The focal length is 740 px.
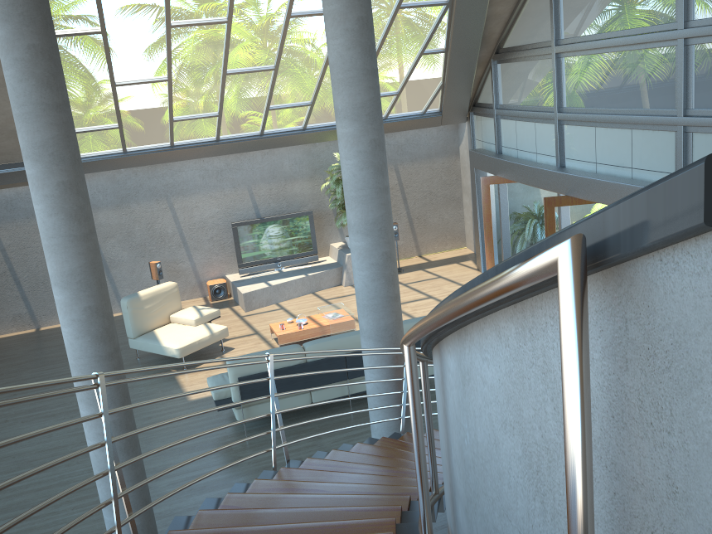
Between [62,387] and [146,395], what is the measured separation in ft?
4.87

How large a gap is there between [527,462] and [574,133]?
891 cm

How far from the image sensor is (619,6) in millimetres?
8444

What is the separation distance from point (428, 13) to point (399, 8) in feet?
1.81

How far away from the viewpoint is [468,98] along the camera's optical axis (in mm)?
13276

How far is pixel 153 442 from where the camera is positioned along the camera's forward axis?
8.46 m

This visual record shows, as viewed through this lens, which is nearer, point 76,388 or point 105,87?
point 76,388

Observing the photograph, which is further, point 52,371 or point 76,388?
point 52,371

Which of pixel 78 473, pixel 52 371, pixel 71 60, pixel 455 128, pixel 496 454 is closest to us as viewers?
pixel 496 454

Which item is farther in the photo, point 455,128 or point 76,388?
point 455,128

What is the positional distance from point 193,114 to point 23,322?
5.17 m

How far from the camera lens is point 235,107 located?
11.6 metres

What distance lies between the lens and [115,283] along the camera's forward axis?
1373 cm

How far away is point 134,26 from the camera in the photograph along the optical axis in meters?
9.02

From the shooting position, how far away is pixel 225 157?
13.9 meters

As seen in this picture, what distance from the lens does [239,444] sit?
816cm

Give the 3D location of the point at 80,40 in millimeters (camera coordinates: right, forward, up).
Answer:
(-3349, 9027, 2759)

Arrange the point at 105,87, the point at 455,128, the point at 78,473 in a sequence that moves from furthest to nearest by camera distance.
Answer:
the point at 455,128, the point at 105,87, the point at 78,473

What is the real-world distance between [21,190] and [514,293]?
13233 millimetres

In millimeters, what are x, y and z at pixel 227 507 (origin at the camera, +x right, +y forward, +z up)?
(-646, 3699, -1208)

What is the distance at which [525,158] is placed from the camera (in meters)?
11.5

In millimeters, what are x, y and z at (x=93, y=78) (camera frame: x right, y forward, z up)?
(-3506, 9888, 2516)

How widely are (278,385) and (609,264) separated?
7.38 meters
